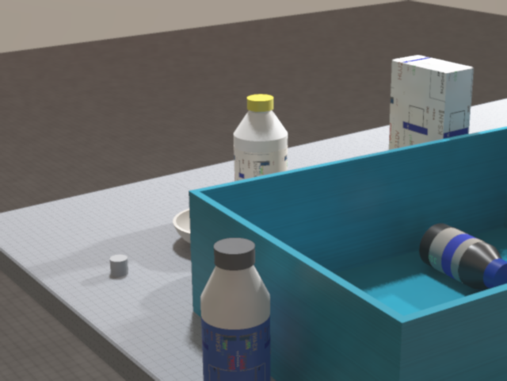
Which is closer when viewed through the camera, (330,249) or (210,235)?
(210,235)

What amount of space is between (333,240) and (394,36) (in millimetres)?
4896

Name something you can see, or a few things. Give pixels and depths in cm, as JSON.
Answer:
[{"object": "bottle", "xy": [463, 257], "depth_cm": 90.7}]

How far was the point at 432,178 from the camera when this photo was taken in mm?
992

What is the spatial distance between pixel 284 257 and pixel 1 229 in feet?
1.59

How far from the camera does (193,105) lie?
4.15 metres

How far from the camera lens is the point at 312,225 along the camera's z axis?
0.93 m

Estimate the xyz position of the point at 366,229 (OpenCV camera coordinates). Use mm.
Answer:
(115, 40, 965)

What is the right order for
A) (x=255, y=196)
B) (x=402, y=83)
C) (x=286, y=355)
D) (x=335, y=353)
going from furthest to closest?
(x=402, y=83), (x=255, y=196), (x=286, y=355), (x=335, y=353)

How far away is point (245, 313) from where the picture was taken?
2.235ft

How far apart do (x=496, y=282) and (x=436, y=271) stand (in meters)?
0.09

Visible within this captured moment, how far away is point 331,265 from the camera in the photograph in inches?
37.56

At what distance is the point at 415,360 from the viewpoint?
2.044 ft

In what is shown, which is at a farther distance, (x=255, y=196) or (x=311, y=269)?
(x=255, y=196)

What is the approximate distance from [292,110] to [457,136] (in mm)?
3071

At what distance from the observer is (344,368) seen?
677 mm

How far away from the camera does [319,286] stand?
0.69 m

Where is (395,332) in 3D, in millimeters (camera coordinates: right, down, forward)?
(92, 92, 614)
